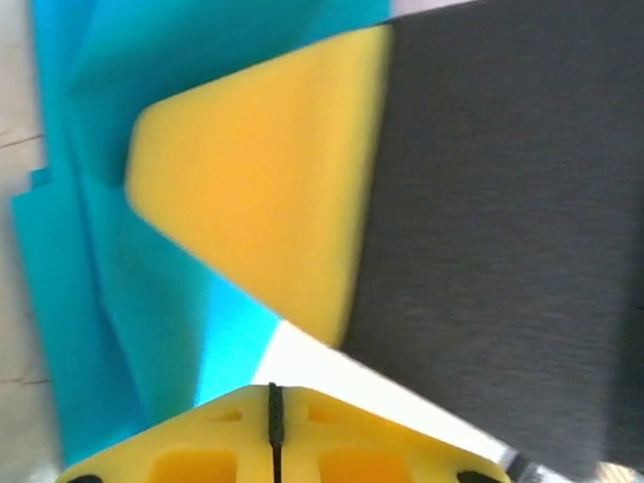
The range from the camera to pixel x=144, y=385 is 4 in.
Of pixel x=237, y=327 and pixel x=504, y=368, the shallower in depth is pixel x=504, y=368.
When pixel x=58, y=444 and pixel x=247, y=193 are compared by distance to the camera, the closer is pixel x=247, y=193.
The picture puts pixel x=153, y=40 at a depth of 3 in.
